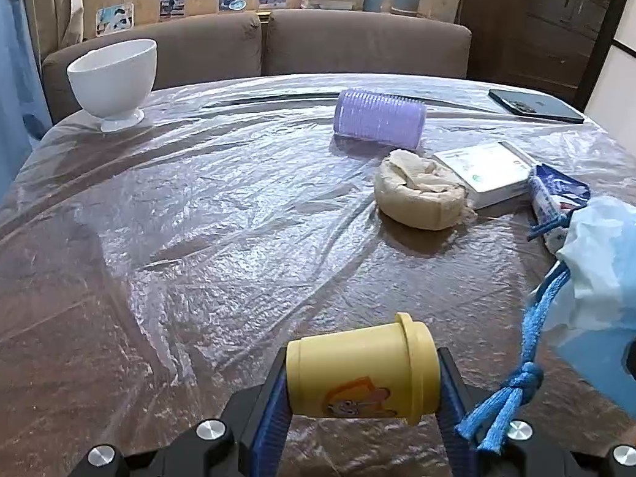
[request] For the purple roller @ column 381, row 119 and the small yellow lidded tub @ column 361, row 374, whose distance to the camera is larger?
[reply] Looks like the purple roller.
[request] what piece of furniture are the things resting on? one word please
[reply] table
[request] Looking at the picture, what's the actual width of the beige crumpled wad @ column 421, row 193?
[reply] Around 5.7 centimetres, I'd say.
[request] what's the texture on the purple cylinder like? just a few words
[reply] ridged, see-through plastic
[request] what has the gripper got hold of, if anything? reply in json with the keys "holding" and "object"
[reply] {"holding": true, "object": "yellow tub with a cartoon picture"}
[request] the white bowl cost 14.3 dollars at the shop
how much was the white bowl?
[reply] the white bowl cost 14.3 dollars.
